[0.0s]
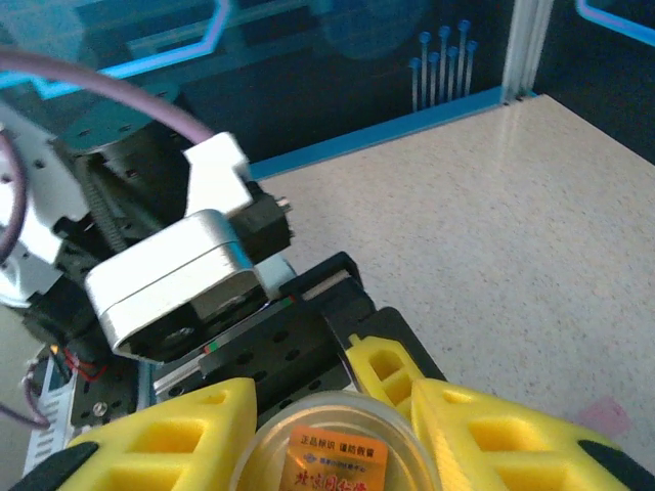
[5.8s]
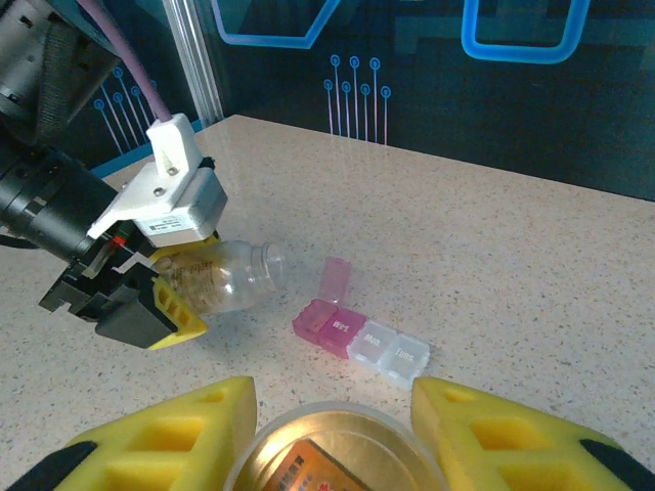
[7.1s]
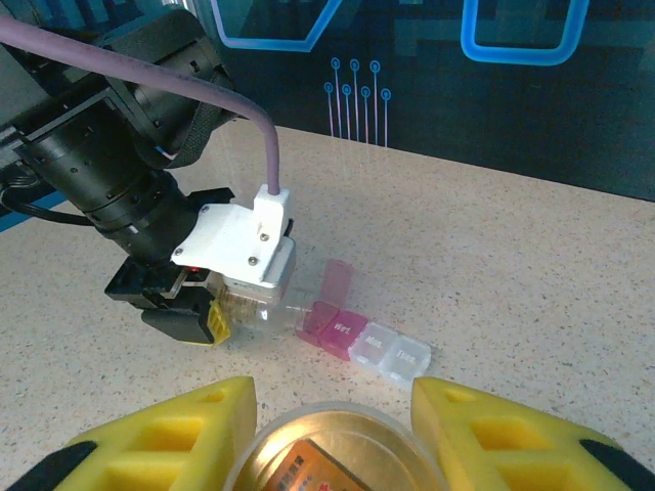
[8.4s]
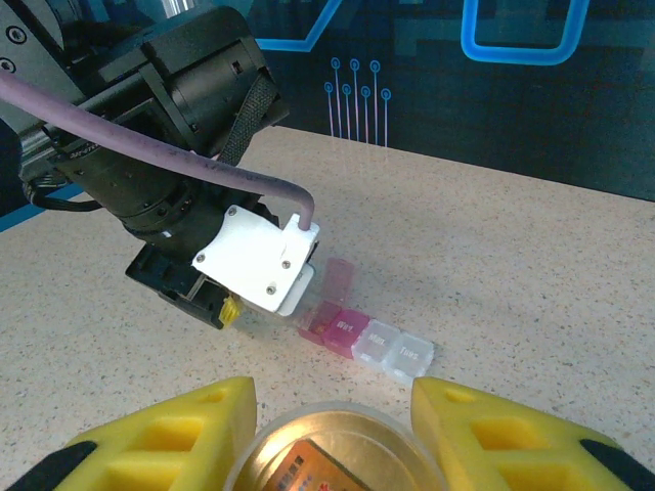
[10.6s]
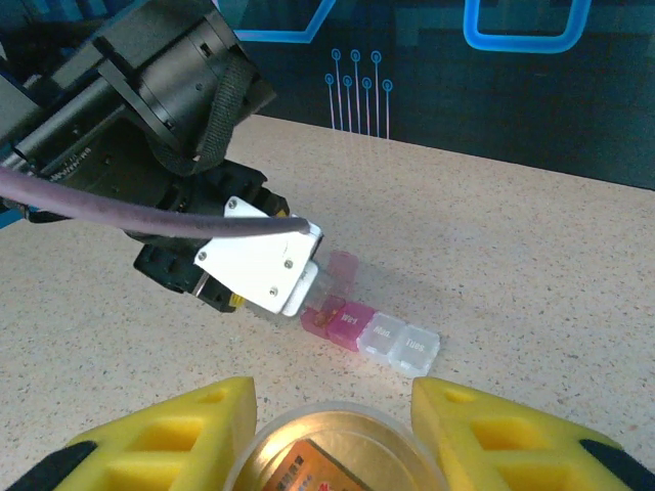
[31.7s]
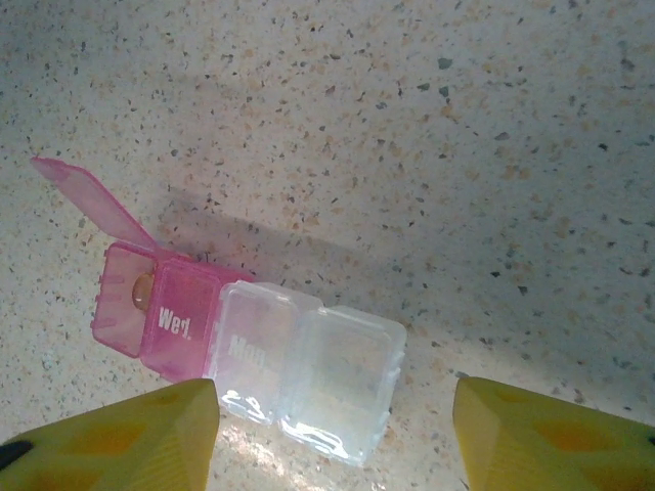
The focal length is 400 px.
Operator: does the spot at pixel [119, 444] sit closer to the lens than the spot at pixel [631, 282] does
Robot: yes
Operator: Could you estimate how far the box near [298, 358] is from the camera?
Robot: Looks like 11.7 cm.
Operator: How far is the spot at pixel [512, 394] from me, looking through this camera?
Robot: Roughly 8.0 cm from the viewpoint.
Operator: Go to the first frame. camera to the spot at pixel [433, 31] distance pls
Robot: 67.3 cm.
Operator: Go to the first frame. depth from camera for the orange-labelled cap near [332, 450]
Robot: The camera is 7.3 cm from the orange-labelled cap near [332, 450].
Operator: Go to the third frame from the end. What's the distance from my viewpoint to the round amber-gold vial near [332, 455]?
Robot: Around 7.3 cm.
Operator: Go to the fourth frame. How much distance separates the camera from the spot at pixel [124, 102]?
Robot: Estimated at 20.0 cm.
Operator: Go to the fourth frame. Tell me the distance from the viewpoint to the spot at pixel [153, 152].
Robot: That's 14.3 cm.
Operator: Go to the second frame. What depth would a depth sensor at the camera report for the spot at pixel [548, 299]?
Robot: About 36.8 cm from the camera.
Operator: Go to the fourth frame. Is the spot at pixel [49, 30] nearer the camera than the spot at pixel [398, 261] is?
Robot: yes
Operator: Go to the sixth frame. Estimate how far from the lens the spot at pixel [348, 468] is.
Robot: The spot at pixel [348, 468] sits about 13.4 cm away.
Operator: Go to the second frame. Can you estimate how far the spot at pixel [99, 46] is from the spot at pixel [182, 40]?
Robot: Roughly 65.1 cm in a straight line.
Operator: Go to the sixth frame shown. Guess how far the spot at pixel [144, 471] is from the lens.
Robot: Its depth is about 6.1 cm.
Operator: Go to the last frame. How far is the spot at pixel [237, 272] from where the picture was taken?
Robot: The spot at pixel [237, 272] sits about 14.7 cm away.
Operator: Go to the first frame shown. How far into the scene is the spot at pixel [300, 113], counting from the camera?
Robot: Its depth is about 70.3 cm.
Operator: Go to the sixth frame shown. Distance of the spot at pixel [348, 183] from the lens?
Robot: I'd estimate 13.5 cm.
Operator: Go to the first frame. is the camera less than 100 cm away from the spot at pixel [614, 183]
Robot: yes
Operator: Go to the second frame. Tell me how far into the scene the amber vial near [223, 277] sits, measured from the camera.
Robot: Roughly 26.8 cm.
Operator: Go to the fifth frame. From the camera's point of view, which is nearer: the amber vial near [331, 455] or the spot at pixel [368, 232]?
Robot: Looks like the amber vial near [331, 455].
